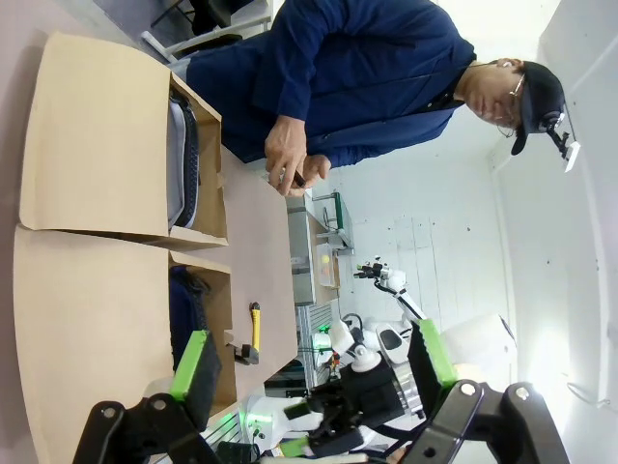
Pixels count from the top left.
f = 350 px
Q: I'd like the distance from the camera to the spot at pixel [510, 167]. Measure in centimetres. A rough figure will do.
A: 318 centimetres
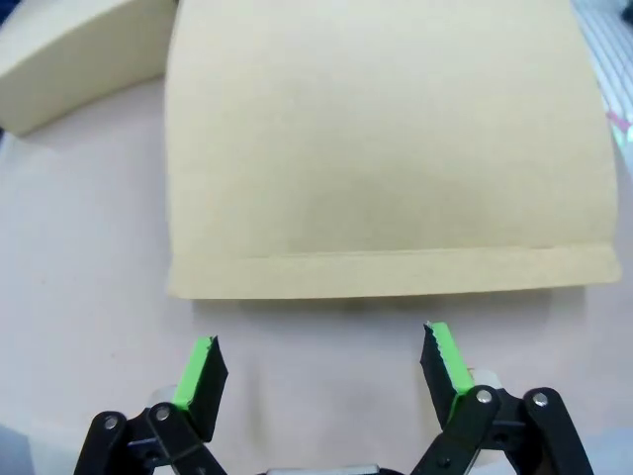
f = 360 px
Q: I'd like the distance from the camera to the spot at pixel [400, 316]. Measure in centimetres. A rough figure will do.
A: 19 centimetres
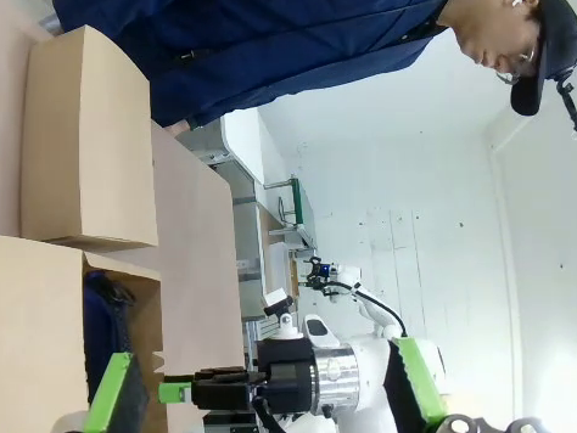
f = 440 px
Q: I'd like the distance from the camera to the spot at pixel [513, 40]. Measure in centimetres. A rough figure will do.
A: 66 centimetres
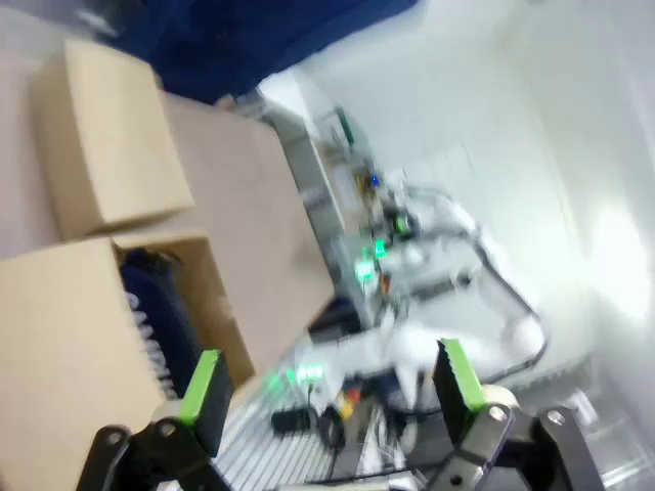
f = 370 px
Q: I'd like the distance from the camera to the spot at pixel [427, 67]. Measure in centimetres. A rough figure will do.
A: 329 centimetres
